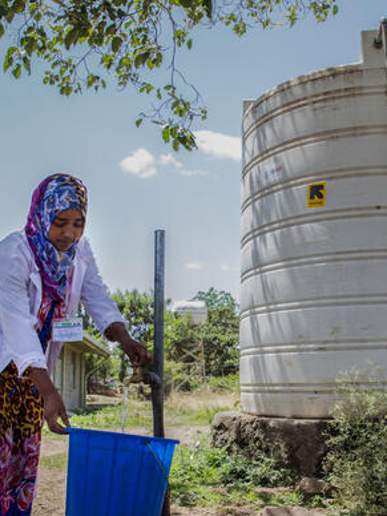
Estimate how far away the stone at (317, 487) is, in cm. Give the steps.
Edges: (295, 487), (333, 487)
Physical size ≈ 30.9 cm
Size in the image = 333 - 295 = 38 px
Focal length ≈ 570 px
Distance = focal length · physical size / size in the image = 570 · 30.9 / 38 = 463.5 cm
